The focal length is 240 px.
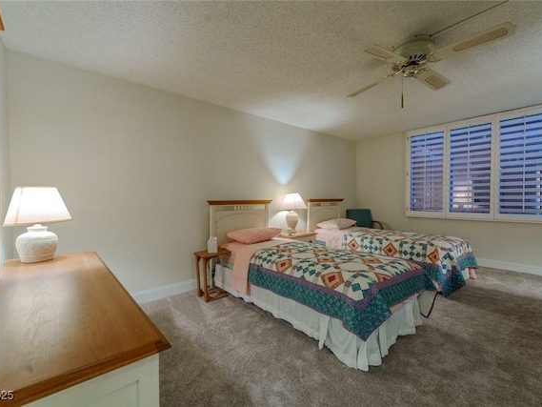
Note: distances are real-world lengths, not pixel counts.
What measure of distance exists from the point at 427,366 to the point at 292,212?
2.59m

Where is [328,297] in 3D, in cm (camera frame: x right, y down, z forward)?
(43, 72, 184)

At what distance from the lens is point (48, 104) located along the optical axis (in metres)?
2.17

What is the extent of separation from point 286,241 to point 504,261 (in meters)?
3.66

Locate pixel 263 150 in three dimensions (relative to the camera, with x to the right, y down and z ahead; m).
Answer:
(-0.13, -0.86, 3.85)

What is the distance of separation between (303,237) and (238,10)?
2954 millimetres

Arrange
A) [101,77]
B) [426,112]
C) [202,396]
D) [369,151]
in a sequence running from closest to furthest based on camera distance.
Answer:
[202,396] < [101,77] < [426,112] < [369,151]

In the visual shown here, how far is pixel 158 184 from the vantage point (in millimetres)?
2808

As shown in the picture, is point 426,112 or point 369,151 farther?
point 369,151

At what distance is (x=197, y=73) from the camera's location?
2.47 metres

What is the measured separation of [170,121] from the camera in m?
2.89

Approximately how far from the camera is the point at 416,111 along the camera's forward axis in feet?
12.1

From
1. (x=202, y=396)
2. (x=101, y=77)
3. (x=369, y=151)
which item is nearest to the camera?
(x=202, y=396)

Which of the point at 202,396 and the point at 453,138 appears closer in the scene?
the point at 202,396

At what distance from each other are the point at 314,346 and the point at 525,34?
303cm

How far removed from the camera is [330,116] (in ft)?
12.7

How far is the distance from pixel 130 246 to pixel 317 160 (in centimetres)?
358

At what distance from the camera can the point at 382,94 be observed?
3.06 m

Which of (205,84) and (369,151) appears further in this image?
(369,151)

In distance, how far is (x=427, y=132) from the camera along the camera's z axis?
15.0 ft

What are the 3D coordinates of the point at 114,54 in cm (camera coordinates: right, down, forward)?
(-140, -133, 211)

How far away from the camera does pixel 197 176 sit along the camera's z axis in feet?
10.3

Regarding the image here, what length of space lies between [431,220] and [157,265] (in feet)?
15.7
